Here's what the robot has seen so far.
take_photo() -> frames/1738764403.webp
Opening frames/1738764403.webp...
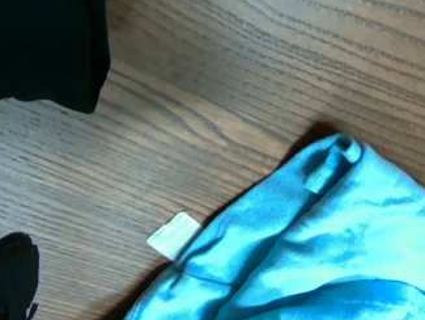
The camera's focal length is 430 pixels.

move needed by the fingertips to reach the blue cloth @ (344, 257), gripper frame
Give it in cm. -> 5.3 centimetres to the right, then 9.0 centimetres down, then 8.9 centimetres forward
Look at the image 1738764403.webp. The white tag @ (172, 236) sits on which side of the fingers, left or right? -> left
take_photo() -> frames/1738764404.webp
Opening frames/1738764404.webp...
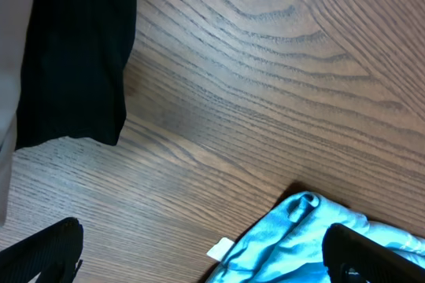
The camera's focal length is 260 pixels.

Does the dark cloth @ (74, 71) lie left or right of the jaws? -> left
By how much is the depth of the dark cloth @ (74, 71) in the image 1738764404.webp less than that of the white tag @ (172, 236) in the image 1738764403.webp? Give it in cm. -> 11.9 centimetres
